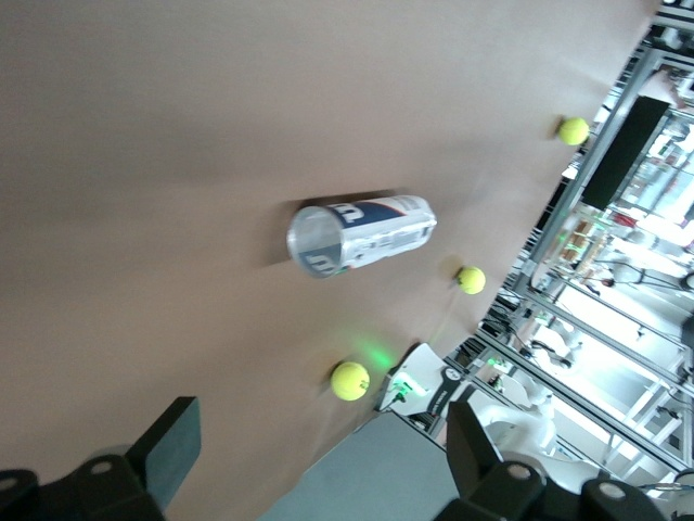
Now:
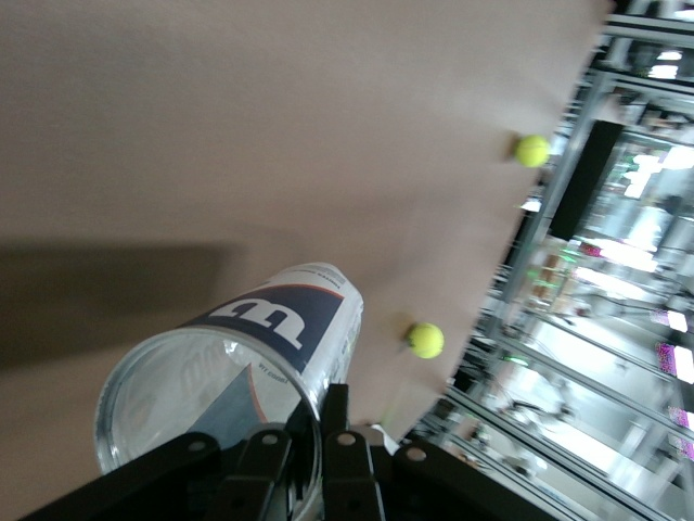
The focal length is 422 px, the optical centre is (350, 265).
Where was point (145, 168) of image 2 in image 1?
[361, 154]
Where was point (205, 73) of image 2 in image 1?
[394, 103]
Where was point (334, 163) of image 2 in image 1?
[440, 147]
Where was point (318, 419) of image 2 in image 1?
on the gripper
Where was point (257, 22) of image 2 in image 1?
[422, 72]
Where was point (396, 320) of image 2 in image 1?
[451, 261]
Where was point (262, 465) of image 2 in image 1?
on the gripper
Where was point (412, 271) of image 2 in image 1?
[469, 224]
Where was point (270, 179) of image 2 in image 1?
[407, 158]
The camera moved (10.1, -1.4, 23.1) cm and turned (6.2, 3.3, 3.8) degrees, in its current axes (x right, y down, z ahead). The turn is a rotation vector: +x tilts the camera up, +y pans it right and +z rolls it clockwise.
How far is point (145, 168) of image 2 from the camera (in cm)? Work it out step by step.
Match in image 1: (361, 154)
Lens distortion: small
Without the rotation = (361, 154) rotated by (-6.2, -3.3, -3.8) degrees = (331, 202)
Shift in x = 331 - 145 = 186 px
Pixels from centre = 331 - 350 = -19 px
Depth = (focal length * move right - pixels from centre * move ahead) / shift = (422 * 10.1 - (-19) * 23.1) / 186 = (4262.2 - (-438.9)) / 186 = 4701.1 / 186 = 25.3 cm
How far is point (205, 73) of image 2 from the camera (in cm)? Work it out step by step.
Match in image 1: (394, 103)
Lens distortion: small
Without the rotation = (394, 103) rotated by (-6.2, -3.3, -3.8) degrees = (360, 152)
Shift in x = 360 - 205 = 155 px
Pixels from centre = 360 - 350 = 10 px
Depth = (focal length * move right - pixels from centre * move ahead) / shift = (422 * 10.1 - 10 * 23.1) / 155 = (4262.2 - 231) / 155 = 4031.2 / 155 = 26.0 cm
